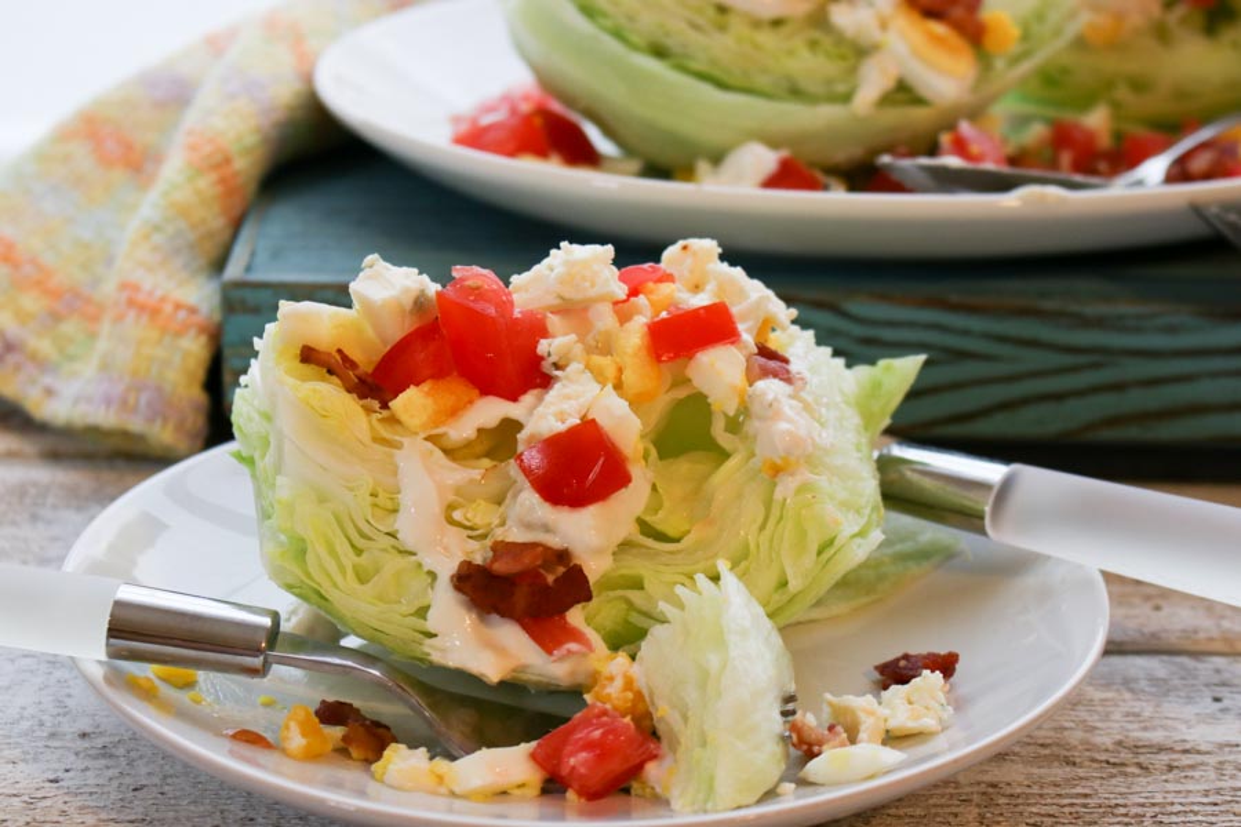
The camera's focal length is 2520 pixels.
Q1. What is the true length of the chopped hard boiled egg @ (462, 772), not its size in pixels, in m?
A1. Probably 0.034 meters.

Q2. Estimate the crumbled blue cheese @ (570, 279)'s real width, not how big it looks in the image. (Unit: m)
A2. Maybe 0.014 meters.

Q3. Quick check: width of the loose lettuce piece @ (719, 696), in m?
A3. I'd say 0.028 meters.

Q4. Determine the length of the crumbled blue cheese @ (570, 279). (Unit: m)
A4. I'd guess 0.022 meters.

